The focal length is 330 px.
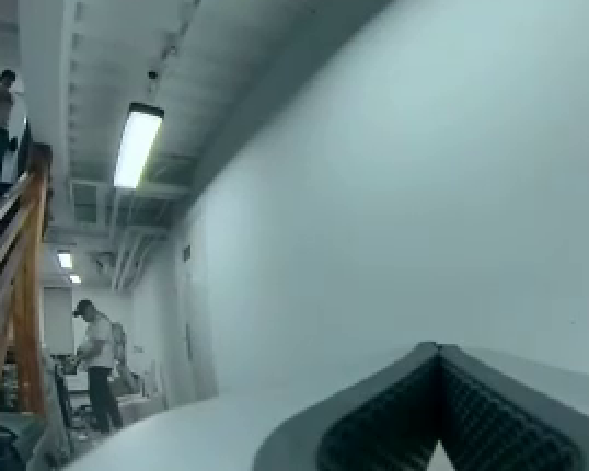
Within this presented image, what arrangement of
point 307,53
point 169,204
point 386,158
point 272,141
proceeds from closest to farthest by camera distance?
point 386,158 → point 307,53 → point 272,141 → point 169,204

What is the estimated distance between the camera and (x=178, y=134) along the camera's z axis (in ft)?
8.58

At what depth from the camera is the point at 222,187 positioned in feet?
7.67

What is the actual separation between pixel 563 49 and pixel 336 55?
954 mm

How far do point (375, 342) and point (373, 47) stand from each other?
104.7 centimetres

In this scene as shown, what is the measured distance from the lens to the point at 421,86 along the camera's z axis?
87.6cm

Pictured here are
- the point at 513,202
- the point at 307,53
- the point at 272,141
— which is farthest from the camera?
the point at 272,141

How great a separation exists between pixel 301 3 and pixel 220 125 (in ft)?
4.10

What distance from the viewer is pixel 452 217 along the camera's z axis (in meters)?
0.79

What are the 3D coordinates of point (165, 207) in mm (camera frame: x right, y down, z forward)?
(-1339, -268, 3596)

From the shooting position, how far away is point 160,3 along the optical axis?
1.43 meters

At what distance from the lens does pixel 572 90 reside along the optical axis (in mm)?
488

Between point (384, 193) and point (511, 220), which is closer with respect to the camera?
point (511, 220)

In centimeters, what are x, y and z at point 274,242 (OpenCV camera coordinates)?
(-9.4, 3.1, 165.3)

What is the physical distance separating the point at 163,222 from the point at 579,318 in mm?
3876

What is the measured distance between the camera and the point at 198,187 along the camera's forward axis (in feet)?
9.37

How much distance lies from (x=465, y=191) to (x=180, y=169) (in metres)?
2.78

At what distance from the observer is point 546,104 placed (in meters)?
0.55

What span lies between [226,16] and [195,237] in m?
1.76

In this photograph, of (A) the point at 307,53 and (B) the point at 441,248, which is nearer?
(B) the point at 441,248

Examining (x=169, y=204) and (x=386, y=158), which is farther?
(x=169, y=204)

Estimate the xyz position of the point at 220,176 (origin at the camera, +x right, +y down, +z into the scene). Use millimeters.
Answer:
(-522, -396, 2388)

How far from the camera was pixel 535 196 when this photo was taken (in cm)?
58.5
